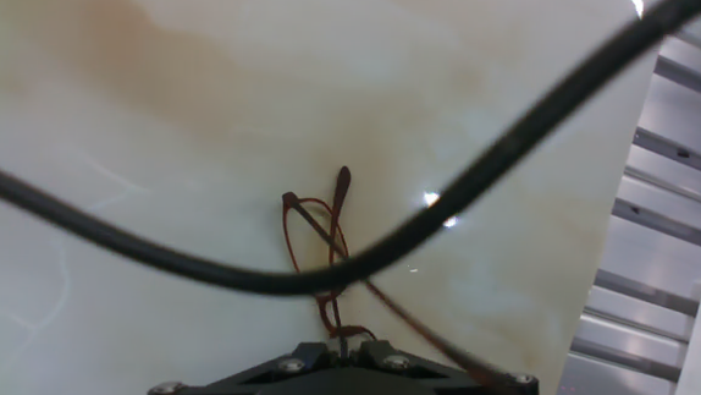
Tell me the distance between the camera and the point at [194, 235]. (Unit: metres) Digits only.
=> 0.26
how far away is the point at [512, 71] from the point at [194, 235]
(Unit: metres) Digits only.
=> 0.18
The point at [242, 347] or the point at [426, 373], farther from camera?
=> point at [242, 347]
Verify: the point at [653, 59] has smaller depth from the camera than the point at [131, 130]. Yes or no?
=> no
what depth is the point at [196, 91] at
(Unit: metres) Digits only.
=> 0.25
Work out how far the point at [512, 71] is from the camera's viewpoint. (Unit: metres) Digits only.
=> 0.28
